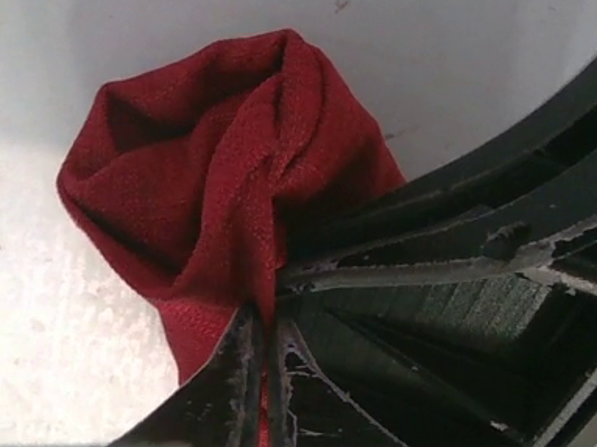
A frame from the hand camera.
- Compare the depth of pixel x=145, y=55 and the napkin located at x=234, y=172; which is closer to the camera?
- The napkin located at x=234, y=172.
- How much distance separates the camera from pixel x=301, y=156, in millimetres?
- About 141 millimetres.
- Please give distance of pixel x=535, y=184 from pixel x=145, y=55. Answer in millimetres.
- About 93 millimetres.
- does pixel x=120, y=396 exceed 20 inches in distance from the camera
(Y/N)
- N.
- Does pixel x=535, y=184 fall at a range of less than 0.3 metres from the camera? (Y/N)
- Y.
